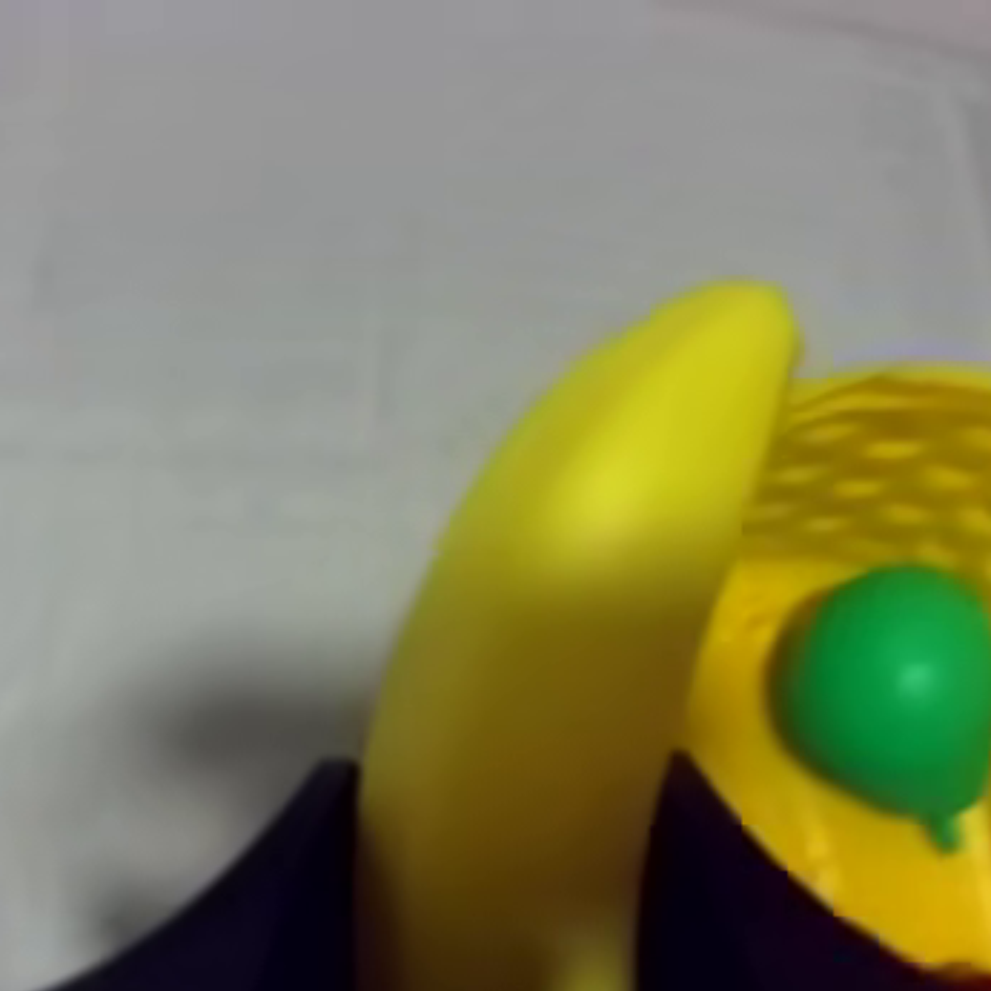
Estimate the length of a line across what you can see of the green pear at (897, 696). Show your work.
True size ~ 6.7 cm
Edge pixels: (843, 786), (966, 583)
Size in the image = sqrt((966 - 843)**2 + (786 - 583)**2) = 237 px
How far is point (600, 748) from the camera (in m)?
0.107
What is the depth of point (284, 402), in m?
0.345
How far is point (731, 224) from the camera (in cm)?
39.1
